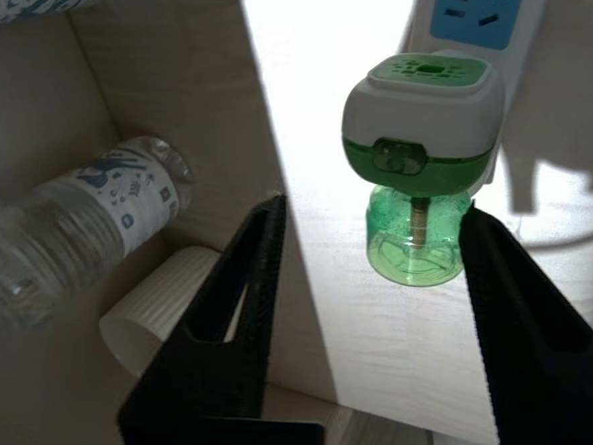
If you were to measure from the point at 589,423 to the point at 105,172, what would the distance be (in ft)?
0.98

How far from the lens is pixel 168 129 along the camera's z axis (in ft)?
1.10

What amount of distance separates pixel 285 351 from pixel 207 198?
0.560 ft

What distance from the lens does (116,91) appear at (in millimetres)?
339

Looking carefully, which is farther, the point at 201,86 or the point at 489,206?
the point at 201,86

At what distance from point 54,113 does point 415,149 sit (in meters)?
0.28

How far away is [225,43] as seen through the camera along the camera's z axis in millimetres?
273

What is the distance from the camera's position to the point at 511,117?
214mm

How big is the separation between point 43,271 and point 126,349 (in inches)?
5.47

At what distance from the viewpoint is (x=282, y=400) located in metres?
0.46

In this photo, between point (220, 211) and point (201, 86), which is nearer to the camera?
point (201, 86)

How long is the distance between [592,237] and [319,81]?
0.18 meters

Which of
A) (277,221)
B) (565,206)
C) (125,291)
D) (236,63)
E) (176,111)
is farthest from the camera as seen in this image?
(125,291)

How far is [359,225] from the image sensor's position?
301 mm

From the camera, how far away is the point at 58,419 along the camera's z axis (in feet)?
1.15

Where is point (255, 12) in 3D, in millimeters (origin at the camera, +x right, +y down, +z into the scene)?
(-22, -118, 252)

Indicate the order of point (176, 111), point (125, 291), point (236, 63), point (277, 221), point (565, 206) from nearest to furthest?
1. point (277, 221)
2. point (565, 206)
3. point (236, 63)
4. point (176, 111)
5. point (125, 291)

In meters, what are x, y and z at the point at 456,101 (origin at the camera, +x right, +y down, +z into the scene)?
(0.047, -0.035, 0.126)

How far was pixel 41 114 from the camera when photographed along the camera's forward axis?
315 millimetres

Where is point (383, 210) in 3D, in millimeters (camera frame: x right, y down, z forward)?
(35, -5, 172)

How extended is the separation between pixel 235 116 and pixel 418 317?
7.64 inches

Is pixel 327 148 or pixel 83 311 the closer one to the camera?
pixel 327 148

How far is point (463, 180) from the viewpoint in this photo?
134mm
